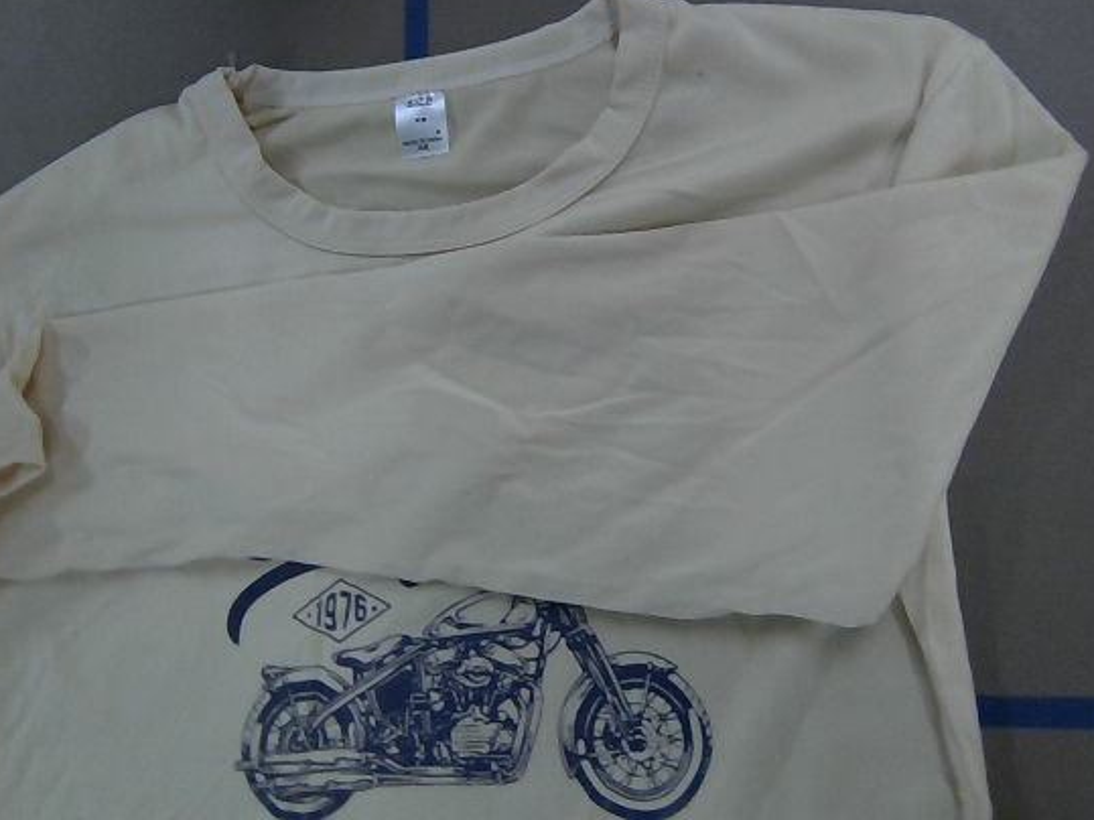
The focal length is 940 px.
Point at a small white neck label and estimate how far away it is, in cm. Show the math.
Pixel: (423, 110)
Endpoints: (419, 92), (424, 157)
Span in the image = √((424 − 419)² + (157 − 92)²) = 65 px
Physical span ≈ 2.6 cm
Distance from the camera = focal length × physical span ÷ span in the image = 940 × 2.6 ÷ 65 = 37.6 cm
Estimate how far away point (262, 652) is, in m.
0.353
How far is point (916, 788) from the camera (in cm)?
29.8
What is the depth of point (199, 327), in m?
0.380
